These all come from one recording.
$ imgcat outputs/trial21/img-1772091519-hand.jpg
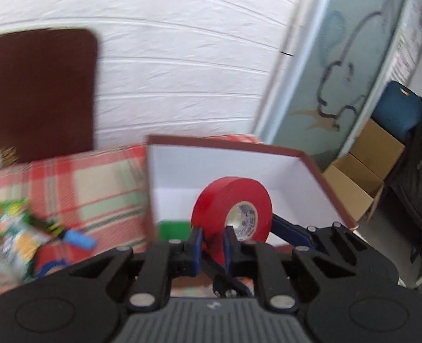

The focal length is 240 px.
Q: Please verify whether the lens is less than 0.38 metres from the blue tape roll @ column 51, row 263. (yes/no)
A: yes
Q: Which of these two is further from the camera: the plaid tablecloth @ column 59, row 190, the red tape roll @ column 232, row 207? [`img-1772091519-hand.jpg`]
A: the plaid tablecloth
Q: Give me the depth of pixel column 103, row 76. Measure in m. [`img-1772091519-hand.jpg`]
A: 0.381 metres
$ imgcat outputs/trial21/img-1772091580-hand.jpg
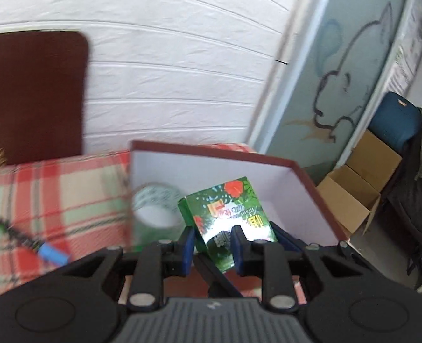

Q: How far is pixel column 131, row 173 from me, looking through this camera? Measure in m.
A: 0.257 metres
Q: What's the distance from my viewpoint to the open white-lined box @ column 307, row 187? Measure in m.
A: 0.374 metres
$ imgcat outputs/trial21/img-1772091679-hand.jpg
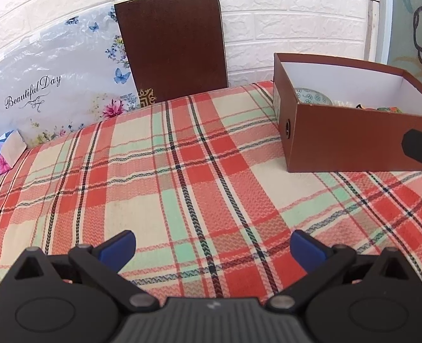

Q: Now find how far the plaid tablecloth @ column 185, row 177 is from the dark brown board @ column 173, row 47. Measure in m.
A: 0.299 metres
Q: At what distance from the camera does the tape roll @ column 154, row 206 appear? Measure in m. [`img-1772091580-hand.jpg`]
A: 0.362 metres
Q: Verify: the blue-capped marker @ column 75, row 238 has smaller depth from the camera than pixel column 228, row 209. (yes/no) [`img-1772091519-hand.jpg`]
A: no
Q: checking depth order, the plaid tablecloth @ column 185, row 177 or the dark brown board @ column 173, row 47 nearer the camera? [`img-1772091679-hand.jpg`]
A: the plaid tablecloth
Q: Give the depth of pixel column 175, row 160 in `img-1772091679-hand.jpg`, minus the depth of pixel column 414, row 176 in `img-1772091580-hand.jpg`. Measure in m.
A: -0.668 metres
